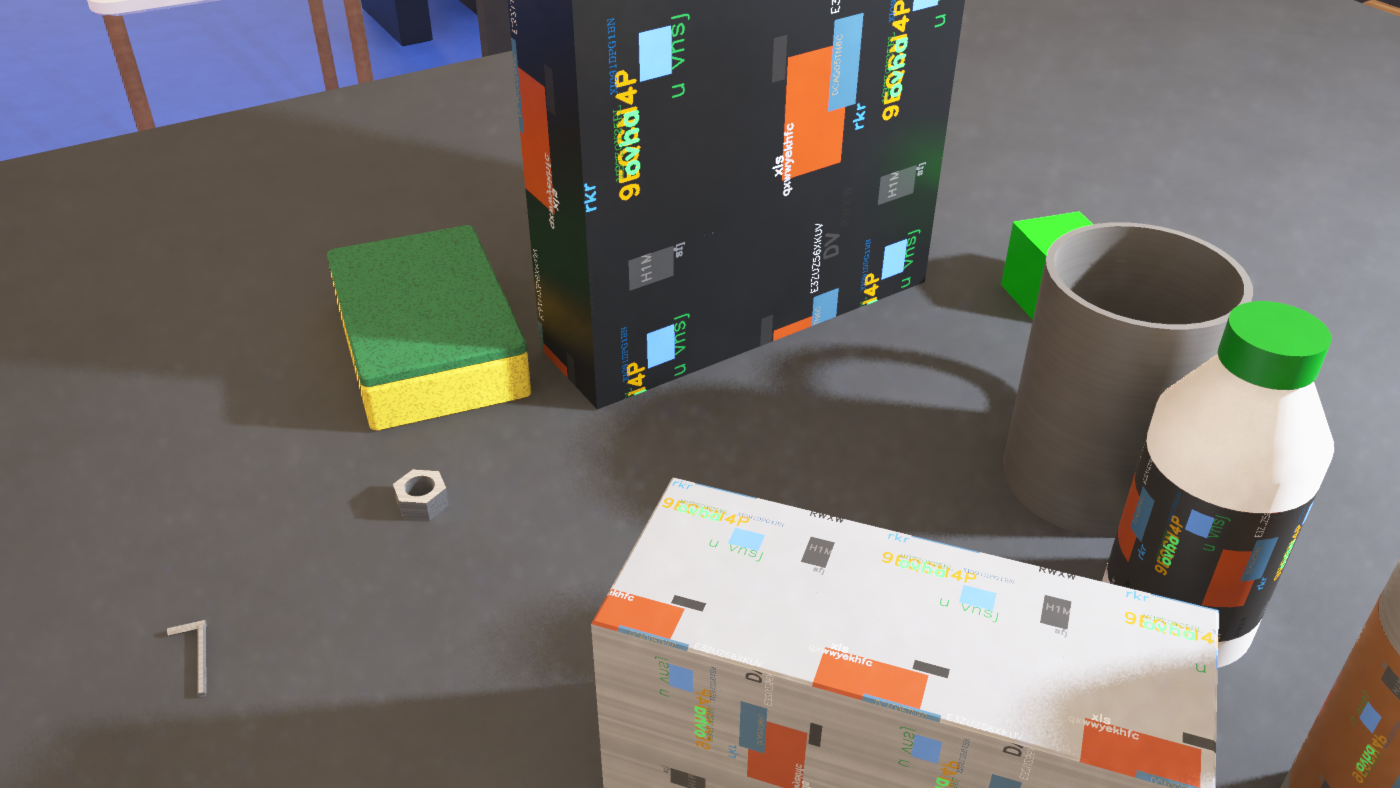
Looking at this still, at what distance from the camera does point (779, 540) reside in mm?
347

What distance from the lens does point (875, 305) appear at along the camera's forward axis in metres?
0.616

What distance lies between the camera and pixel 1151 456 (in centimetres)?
40.5

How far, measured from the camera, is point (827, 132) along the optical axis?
1.758 ft

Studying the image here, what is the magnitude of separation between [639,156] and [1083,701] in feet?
0.914

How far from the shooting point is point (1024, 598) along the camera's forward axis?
33.0 centimetres

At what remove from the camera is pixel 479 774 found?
39.7cm

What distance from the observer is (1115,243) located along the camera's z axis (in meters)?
0.482

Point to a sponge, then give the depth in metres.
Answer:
(428, 327), 0.544 metres

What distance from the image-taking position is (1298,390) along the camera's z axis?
0.373 m

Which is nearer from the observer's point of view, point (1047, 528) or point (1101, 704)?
point (1101, 704)

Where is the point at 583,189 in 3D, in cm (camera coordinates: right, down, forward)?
(-4.6, -8.1, 47.8)

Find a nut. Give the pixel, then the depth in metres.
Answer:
(417, 487), 0.500 metres

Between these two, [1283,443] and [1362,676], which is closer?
[1362,676]

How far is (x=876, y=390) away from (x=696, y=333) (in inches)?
3.47

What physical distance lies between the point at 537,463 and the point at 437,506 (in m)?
0.049

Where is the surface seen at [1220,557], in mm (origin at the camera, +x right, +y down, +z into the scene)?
(173, 54, 398)

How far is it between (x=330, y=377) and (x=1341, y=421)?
466mm
